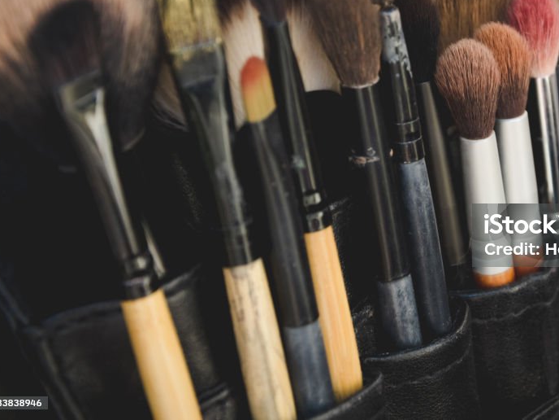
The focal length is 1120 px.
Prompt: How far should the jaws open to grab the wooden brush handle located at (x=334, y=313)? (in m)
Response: around 0.007m

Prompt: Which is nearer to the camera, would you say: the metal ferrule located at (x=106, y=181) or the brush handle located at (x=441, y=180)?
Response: the metal ferrule

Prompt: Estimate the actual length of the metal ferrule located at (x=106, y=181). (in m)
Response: around 0.050m

